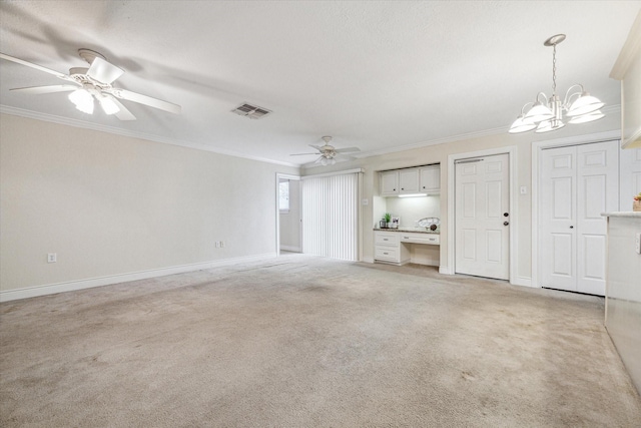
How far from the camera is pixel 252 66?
255 centimetres

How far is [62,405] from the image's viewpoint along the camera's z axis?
1.57 m

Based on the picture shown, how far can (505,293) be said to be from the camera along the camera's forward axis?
3699mm

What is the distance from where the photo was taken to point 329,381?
1777 millimetres

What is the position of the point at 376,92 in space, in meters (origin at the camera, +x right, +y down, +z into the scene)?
(0.65, -1.41, 3.09)

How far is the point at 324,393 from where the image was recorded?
5.44ft

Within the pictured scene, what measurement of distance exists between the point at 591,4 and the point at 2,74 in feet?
16.5

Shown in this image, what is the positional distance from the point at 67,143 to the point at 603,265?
25.1ft

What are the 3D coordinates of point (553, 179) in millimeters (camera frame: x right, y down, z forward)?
(3398, -497, 3879)

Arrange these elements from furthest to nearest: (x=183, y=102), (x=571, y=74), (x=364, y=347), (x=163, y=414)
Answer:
1. (x=183, y=102)
2. (x=571, y=74)
3. (x=364, y=347)
4. (x=163, y=414)

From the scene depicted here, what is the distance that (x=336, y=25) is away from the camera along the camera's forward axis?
2006 mm

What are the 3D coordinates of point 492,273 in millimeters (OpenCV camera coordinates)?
(2883, 992, 4461)

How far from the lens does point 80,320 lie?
2.82 meters

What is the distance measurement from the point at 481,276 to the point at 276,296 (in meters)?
3.50

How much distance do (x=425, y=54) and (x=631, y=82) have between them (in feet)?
5.24

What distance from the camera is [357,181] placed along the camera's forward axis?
6.30 metres

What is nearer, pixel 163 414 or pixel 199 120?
pixel 163 414

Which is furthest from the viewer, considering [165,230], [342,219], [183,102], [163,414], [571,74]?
[342,219]

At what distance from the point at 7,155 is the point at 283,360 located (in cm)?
447

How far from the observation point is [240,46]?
7.35 ft

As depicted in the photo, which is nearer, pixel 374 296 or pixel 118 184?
pixel 374 296

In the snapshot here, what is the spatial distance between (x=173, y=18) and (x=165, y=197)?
3.68 m

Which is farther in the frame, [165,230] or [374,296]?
[165,230]
